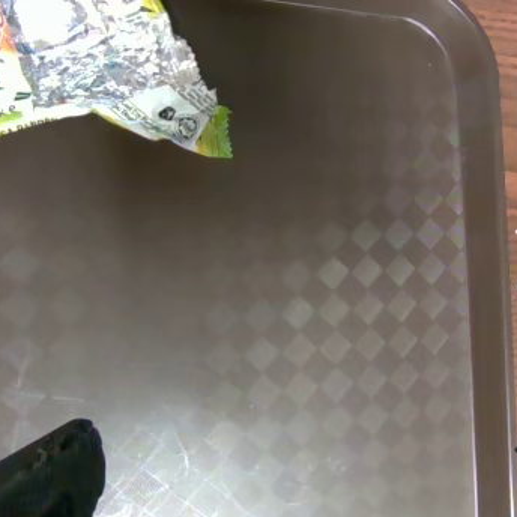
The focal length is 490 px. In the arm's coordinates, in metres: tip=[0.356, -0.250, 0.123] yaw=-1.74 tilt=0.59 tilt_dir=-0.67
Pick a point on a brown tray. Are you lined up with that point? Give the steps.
Brown tray: pixel (244, 307)
Going straight down, the gripper lands at: (219, 361)
Offset right in the image: about 0.011 m
Offset up in the image: about 0.024 m
Image right, in the arm's axes = (cos(yaw), sin(yaw)) = (cos(-1.74), sin(-1.74)) = (-0.168, -0.986)
Image up, in the arm's axes = (-sin(yaw), cos(yaw)) = (0.986, -0.168)
Move = offset right * image right + offset up * image up = 0.011 * (-0.168, -0.986) + 0.024 * (0.986, -0.168) = (0.022, -0.015) m
New position = tip + move = (0.356, -0.250) + (0.022, -0.015) = (0.378, -0.265) m
Distance to move = sqrt(0.022^2 + (-0.015)^2) = 0.027 m
Lined up (within 0.02 m)? 0.027 >= 0.02, so no
